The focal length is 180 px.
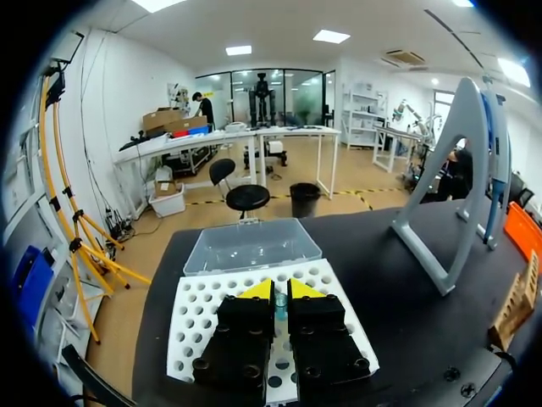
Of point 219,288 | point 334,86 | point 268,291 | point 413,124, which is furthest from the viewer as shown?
point 334,86

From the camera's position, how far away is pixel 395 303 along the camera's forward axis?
161mm

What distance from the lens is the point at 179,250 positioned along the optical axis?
0.24 metres

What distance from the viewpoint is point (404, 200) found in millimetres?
1903

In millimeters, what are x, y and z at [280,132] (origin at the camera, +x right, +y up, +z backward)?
(6, 681, -1433)

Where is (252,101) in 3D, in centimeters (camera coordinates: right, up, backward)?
(-43.8, 178.8, -247.8)

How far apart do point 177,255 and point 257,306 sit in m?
0.21

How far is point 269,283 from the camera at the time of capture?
10.7 centimetres

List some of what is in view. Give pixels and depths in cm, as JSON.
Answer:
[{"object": "white tip box", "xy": [204, 315], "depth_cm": 10.2}]

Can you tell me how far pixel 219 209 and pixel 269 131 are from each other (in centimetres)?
93.4

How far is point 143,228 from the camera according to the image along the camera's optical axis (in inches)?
59.49

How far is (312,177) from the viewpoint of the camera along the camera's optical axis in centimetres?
247.2

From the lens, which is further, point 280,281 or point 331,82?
point 331,82

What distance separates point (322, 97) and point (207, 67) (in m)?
3.69

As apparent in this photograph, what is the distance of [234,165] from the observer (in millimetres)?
1323

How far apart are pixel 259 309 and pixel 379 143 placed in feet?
17.54

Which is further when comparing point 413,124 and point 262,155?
point 413,124

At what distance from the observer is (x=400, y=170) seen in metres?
2.87
